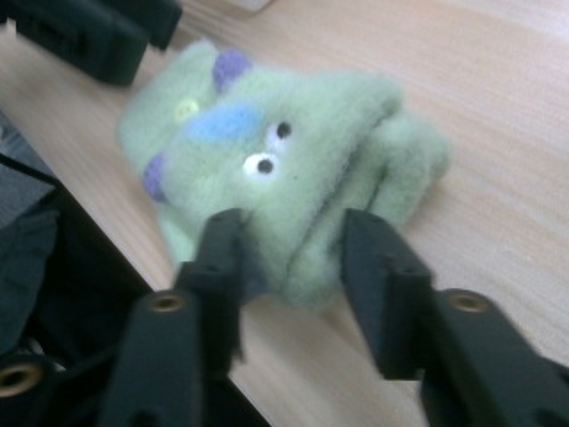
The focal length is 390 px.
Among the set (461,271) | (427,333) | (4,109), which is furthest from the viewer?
(4,109)

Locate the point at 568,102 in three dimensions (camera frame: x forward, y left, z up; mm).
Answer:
(154, -107, 42)

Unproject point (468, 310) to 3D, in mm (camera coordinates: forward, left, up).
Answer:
(67, -31, -16)

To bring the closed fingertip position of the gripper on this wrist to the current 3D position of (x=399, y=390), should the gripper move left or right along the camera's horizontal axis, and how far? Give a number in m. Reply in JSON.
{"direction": "right", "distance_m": 0.034}

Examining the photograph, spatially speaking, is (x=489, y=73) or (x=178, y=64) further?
(x=489, y=73)

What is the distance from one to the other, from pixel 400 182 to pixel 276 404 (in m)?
0.082

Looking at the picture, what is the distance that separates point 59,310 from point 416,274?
25.2 cm

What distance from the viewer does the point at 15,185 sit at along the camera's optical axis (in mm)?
1076

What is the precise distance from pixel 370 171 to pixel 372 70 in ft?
0.355

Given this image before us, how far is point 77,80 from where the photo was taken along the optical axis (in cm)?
22.3

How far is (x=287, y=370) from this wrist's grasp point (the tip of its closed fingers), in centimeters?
4.9

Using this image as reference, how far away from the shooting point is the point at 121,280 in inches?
9.69

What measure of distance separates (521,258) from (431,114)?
6.7 centimetres

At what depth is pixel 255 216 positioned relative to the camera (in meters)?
0.090

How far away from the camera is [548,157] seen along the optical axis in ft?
0.477

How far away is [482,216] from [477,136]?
0.035 metres

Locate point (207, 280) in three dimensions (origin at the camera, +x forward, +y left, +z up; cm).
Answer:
(6.6, 1.4, -1.2)

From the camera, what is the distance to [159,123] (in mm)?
127

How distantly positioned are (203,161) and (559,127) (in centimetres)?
13.4

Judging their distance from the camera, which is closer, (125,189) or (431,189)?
(431,189)

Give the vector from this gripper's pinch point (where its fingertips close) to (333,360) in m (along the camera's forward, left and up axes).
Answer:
(0.015, -0.015, -0.042)

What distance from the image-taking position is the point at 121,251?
0.162m

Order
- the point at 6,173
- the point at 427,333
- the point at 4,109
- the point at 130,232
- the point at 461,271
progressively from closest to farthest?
1. the point at 427,333
2. the point at 461,271
3. the point at 130,232
4. the point at 4,109
5. the point at 6,173

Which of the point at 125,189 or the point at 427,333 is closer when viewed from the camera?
the point at 427,333

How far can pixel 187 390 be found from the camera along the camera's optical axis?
0.155 feet

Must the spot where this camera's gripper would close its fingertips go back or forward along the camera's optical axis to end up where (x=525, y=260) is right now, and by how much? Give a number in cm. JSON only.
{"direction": "forward", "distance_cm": 1.8}

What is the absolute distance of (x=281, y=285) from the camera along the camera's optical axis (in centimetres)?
9.3
